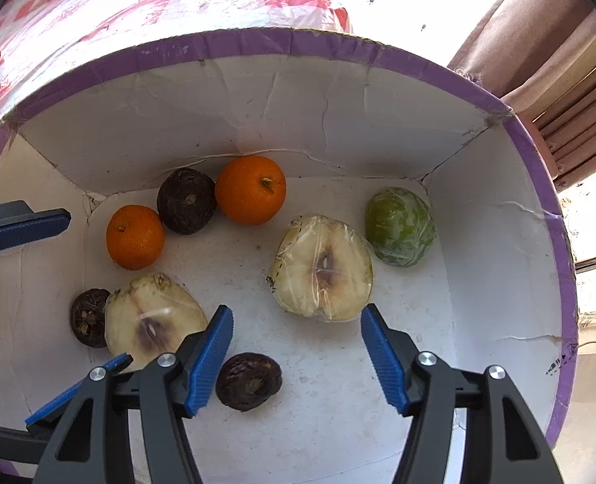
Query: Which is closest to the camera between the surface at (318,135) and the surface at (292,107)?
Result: The surface at (292,107).
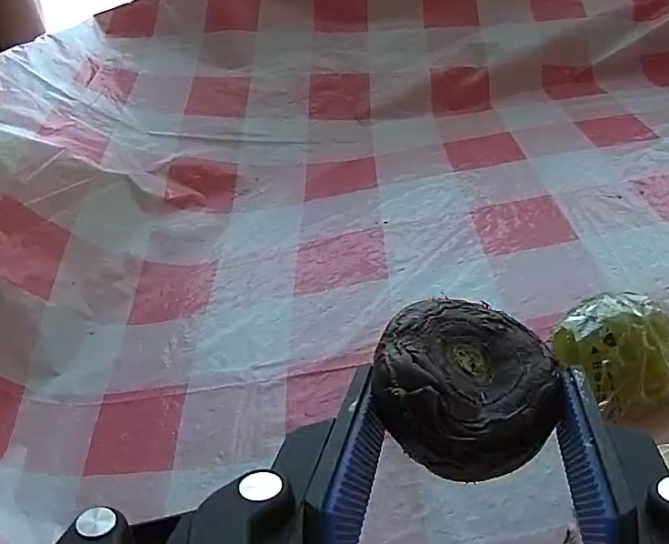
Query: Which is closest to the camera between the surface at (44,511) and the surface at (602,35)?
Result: The surface at (44,511).
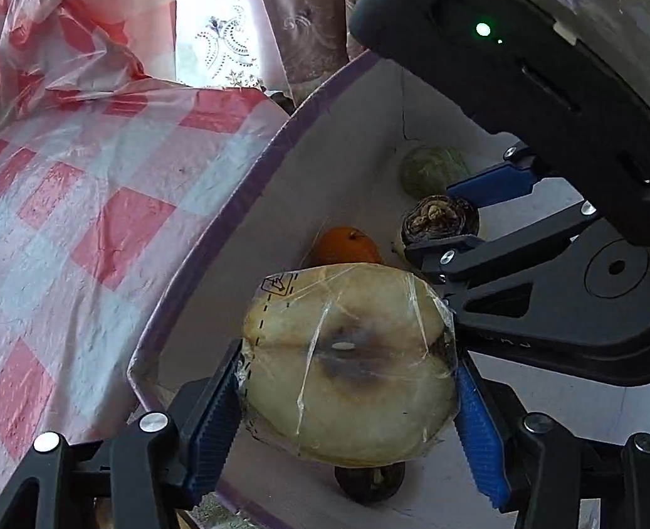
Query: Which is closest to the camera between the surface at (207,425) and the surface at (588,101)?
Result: The surface at (588,101).
